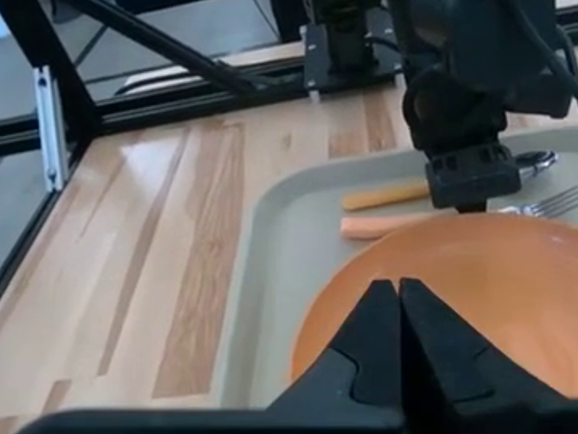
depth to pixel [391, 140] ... 557 mm
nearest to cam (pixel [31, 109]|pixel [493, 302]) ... pixel [493, 302]
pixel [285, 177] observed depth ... 529 mm
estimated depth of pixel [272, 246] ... 486 mm
